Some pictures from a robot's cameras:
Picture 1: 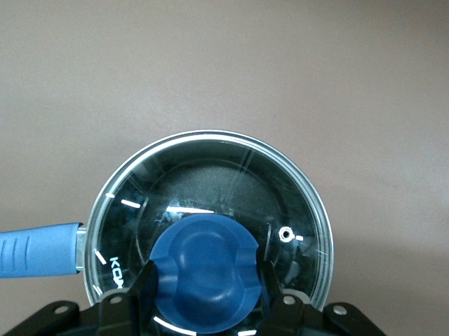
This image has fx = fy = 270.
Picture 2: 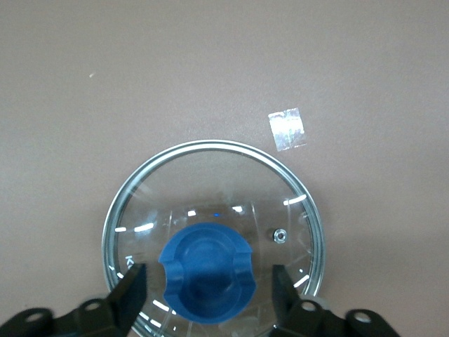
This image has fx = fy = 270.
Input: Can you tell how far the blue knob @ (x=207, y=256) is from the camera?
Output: 156 millimetres
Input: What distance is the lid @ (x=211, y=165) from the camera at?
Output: 205 millimetres
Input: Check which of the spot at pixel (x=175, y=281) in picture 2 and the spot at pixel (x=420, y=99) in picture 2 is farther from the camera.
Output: the spot at pixel (x=420, y=99) in picture 2
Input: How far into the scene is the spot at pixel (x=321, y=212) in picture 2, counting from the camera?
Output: 207 millimetres
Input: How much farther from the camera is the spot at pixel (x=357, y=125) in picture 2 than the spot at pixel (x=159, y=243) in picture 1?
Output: 61 millimetres
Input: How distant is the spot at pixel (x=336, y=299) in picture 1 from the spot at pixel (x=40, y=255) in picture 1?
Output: 271 millimetres
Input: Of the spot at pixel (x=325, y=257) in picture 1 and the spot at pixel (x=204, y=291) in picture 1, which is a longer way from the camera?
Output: the spot at pixel (x=325, y=257) in picture 1
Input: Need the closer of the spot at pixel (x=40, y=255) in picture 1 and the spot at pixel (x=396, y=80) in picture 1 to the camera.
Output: the spot at pixel (x=40, y=255) in picture 1
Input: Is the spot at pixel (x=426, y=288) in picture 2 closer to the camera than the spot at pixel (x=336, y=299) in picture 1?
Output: yes
